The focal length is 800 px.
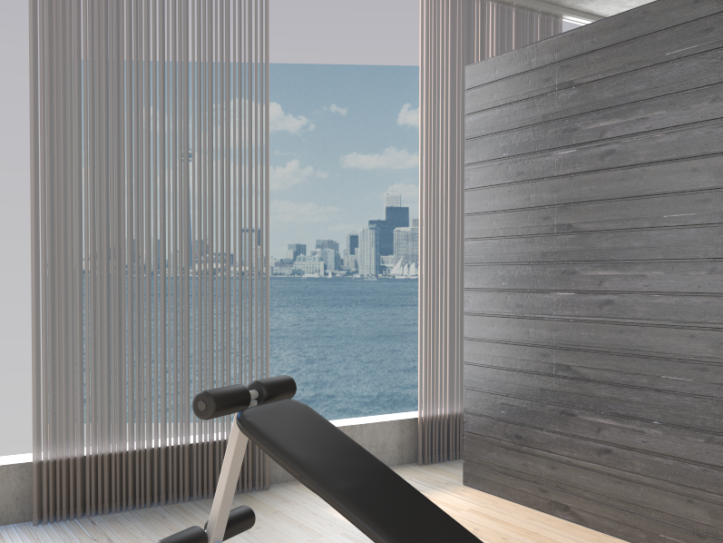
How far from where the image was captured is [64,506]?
352 centimetres

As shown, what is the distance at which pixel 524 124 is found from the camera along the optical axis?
12.3 feet

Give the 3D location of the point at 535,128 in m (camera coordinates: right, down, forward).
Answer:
(0.80, -0.65, 3.68)

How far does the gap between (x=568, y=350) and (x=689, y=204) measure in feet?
2.78

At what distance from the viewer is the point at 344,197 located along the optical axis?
33.3m

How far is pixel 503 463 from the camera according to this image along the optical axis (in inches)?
151

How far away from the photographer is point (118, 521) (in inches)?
138

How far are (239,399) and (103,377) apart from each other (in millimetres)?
1508

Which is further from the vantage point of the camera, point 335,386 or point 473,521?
point 335,386

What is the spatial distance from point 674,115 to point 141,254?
235 cm

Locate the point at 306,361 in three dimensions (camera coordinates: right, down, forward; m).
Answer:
(-2.28, 3.73, 33.21)

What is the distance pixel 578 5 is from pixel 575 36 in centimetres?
175

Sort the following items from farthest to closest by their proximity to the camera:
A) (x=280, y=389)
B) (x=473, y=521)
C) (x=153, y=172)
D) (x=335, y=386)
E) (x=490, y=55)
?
1. (x=335, y=386)
2. (x=490, y=55)
3. (x=153, y=172)
4. (x=473, y=521)
5. (x=280, y=389)

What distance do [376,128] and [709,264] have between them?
31.1 m

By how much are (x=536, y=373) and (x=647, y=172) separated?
1.05 m

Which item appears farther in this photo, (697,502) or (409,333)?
(409,333)

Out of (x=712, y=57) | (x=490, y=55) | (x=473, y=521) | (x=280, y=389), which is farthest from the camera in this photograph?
(x=490, y=55)

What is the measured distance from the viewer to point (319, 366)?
109 ft

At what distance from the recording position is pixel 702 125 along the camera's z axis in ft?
9.62

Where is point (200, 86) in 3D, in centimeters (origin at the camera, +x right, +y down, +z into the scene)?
(-76, -87, 387)

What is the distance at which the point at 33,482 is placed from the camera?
11.4 feet

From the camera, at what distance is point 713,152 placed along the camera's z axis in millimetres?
2893

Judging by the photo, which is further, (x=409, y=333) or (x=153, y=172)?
(x=409, y=333)
